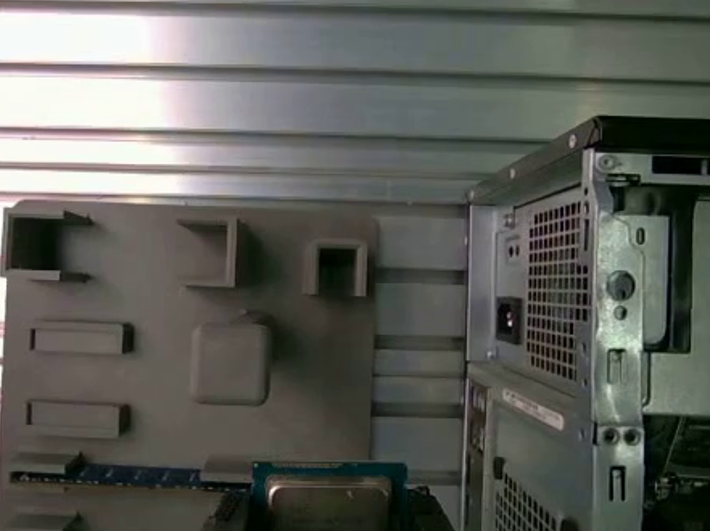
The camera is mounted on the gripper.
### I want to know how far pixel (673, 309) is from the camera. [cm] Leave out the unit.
22.1

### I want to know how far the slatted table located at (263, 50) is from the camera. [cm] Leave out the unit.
38.3

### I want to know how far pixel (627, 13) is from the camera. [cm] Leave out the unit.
40.2

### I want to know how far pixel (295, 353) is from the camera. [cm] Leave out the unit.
37.2

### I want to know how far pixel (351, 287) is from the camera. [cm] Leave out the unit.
36.5

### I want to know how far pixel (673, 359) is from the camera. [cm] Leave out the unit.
23.2

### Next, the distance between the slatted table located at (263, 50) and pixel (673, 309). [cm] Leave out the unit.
27.1

